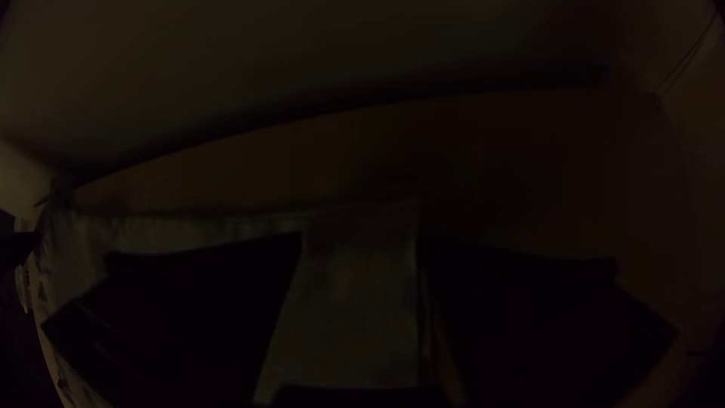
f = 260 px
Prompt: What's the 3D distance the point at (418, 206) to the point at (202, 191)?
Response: Estimated: 4.7 inches.

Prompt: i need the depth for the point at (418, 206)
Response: Estimated at 4.2 inches.

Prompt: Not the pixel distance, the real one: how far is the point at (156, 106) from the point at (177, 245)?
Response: My estimate is 4.4 inches.

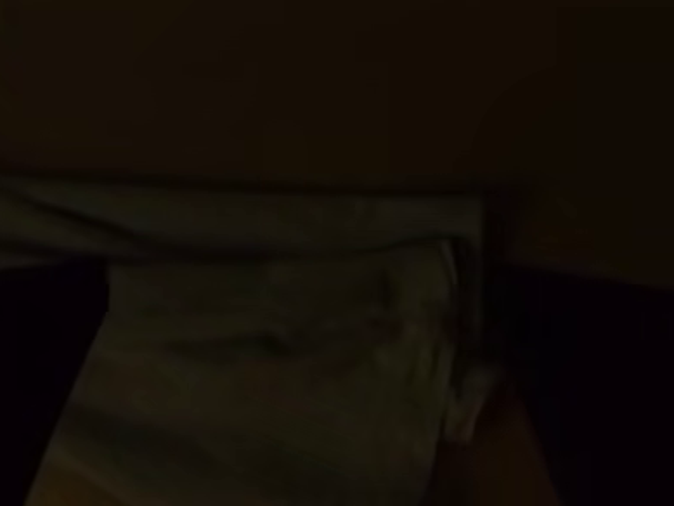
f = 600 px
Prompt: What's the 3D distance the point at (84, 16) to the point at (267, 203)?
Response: Estimated: 8.1 inches.

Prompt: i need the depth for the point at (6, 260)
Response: Estimated at 12.8 inches.

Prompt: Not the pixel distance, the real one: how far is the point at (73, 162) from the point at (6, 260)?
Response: My estimate is 3.0 inches.

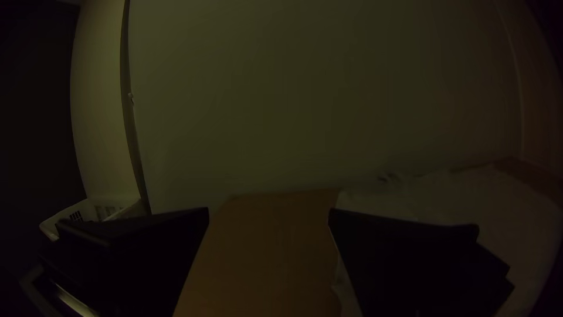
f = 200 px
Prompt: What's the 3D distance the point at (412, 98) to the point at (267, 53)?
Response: Estimated: 17.7 inches.

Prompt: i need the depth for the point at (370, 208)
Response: Estimated at 14.3 inches.

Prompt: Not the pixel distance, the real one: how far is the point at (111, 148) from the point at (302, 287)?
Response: My estimate is 34.5 inches.

